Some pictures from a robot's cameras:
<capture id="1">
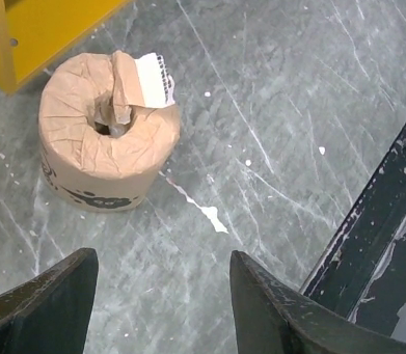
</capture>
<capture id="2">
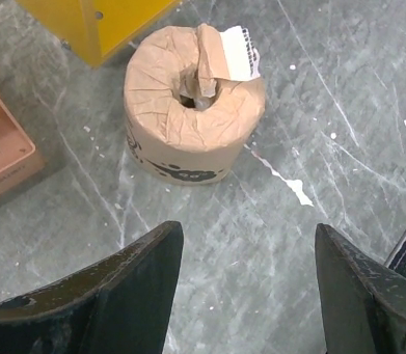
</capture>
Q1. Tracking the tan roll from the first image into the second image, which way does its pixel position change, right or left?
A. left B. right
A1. B

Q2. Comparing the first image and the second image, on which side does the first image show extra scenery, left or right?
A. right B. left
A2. A

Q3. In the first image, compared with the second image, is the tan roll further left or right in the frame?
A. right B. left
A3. B

